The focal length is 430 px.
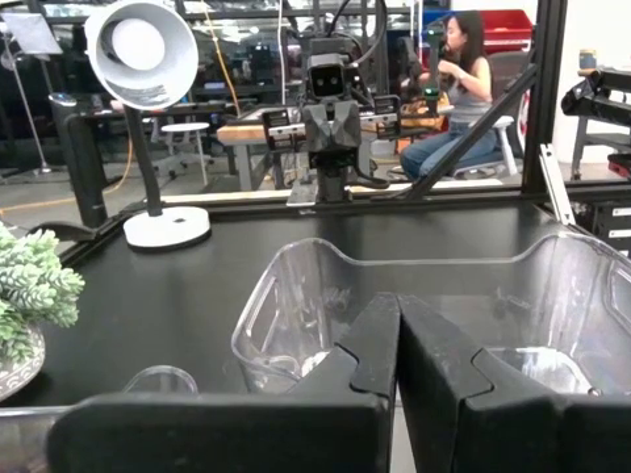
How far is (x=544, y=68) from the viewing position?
0.588 m

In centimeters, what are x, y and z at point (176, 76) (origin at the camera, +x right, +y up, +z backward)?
(-19.5, 22.7, -62.7)

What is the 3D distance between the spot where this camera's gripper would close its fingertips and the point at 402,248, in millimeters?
406

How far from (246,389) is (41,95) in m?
3.929

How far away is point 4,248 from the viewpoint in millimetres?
327

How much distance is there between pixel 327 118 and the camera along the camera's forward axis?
1.762 feet

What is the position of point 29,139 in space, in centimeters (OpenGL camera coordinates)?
(-227.5, 77.3, -362.6)

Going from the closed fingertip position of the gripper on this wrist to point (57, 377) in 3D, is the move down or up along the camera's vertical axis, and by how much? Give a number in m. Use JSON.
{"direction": "down", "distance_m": 0.091}

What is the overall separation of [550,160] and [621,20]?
9.357 feet

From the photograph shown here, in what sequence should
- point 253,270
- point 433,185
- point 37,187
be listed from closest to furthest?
point 253,270 → point 433,185 → point 37,187

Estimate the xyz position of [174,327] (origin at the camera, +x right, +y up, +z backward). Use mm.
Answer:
(-127, -83, -399)

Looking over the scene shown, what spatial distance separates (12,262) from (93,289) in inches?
6.12

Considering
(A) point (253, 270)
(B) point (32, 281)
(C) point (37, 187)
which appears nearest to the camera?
(B) point (32, 281)

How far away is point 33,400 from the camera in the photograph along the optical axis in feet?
1.092

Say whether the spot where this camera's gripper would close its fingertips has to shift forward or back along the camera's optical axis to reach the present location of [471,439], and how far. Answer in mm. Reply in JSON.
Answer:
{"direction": "back", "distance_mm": 56}

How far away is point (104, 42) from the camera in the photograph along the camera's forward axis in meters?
0.611

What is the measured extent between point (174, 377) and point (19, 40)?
149.13 inches

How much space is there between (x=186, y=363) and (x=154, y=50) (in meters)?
0.480

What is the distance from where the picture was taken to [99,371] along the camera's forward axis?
0.355m

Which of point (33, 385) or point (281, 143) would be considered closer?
point (33, 385)

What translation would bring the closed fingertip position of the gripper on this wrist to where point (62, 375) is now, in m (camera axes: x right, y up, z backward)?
(-0.220, -0.090, -0.246)

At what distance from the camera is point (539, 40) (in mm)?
582

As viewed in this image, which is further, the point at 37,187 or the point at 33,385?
the point at 37,187

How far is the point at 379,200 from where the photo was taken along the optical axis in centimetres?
65.0

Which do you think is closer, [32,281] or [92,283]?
[32,281]

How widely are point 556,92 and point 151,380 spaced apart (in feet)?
2.069

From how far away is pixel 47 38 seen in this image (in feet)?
10.530
